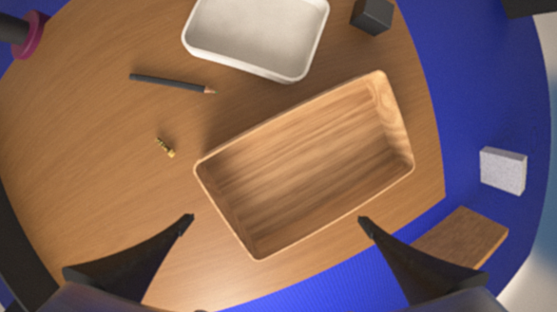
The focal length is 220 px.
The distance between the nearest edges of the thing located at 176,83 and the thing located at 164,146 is 63 mm.
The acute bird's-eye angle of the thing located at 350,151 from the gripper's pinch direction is 28 degrees.
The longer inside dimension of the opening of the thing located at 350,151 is 234 mm.
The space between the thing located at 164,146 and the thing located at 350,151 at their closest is 33 mm.
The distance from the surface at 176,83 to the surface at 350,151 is 234 mm.
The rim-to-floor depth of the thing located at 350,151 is 47 mm.
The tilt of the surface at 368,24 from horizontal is 90 degrees.
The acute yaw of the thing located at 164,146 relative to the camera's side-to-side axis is 44 degrees.
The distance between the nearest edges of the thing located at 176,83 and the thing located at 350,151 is 56 mm.
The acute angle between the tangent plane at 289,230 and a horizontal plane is 90 degrees.
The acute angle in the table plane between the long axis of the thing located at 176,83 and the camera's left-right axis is 15 degrees.
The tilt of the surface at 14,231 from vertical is 0 degrees.
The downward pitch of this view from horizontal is 77 degrees.
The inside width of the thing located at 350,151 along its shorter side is 133 mm.
